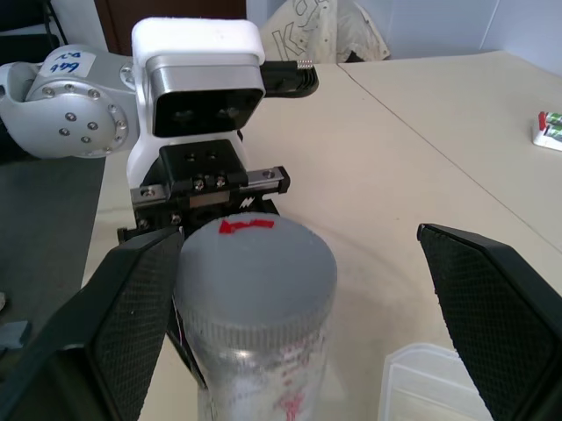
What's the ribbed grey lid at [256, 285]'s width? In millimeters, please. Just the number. 43
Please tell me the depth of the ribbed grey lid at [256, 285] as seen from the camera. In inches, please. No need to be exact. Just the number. 4
